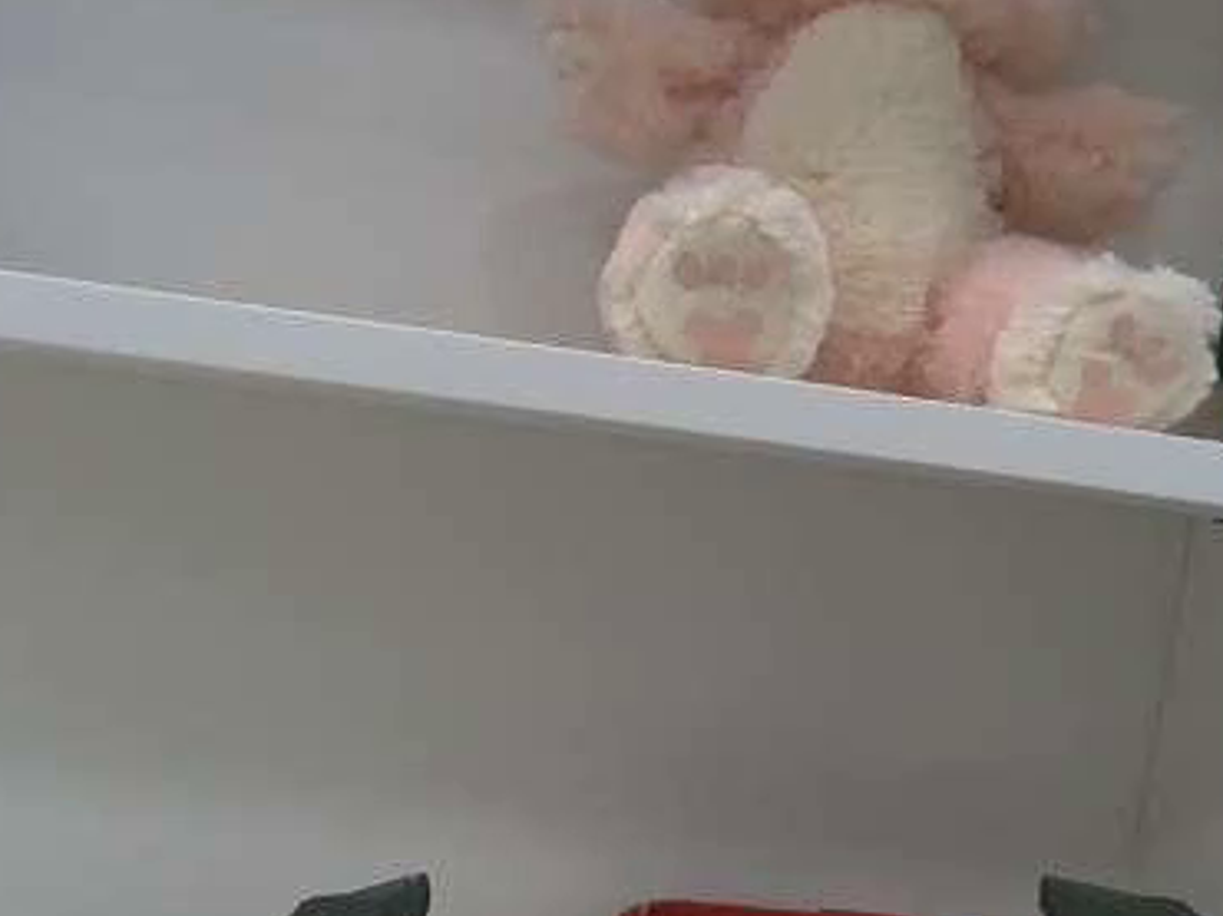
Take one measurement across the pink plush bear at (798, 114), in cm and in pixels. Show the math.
Actual size ≈ 23.0 cm
Edge pixels: (573, 114), (1175, 114)
Size in the image = 1175 − 573 = 602 px
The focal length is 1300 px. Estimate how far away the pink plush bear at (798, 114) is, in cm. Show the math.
Depth = focal length × actual size ÷ size in the image = 1300 × 23.0 ÷ 602 = 49.7 cm
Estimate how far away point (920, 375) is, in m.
0.47
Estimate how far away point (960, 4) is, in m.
0.48
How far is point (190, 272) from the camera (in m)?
0.58
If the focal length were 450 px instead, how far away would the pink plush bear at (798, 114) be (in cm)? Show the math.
Depth = focal length × actual size ÷ size in the image = 450 × 23.0 ÷ 602 = 17.2 cm
